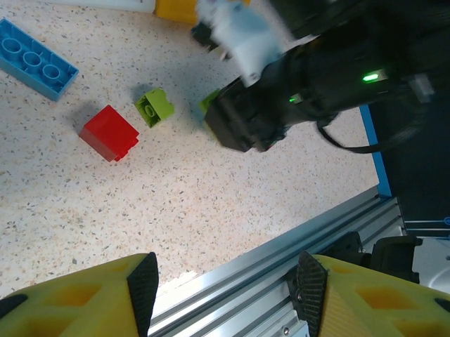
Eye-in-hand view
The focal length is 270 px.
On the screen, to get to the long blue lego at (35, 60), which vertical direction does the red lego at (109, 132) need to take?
up
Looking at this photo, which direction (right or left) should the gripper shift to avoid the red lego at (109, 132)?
right
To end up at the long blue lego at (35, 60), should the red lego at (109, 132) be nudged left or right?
left
